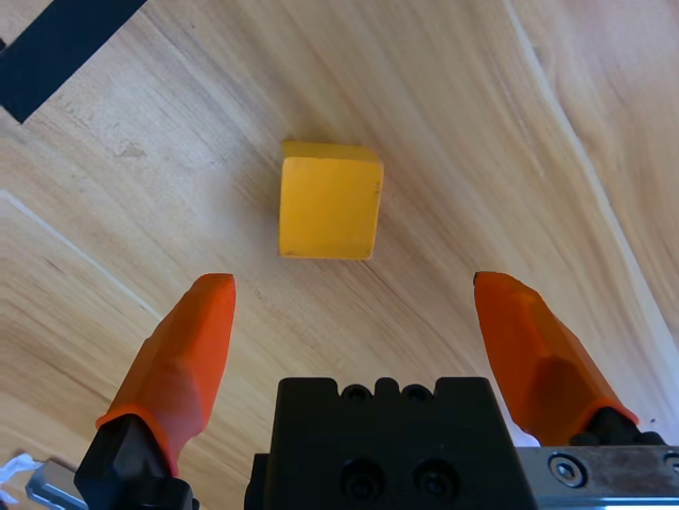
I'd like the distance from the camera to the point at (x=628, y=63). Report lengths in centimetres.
About 19.4 centimetres from the camera.
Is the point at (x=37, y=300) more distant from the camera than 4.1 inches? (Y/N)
Y
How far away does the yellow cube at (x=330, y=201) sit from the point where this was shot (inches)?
The camera is 6.3 inches from the yellow cube at (x=330, y=201).
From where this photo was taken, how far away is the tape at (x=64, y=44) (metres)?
About 0.158 metres from the camera.
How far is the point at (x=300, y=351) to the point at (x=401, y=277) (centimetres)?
My estimate is 6.9 centimetres.
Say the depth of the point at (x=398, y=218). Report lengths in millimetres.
I'd estimate 209 millimetres.
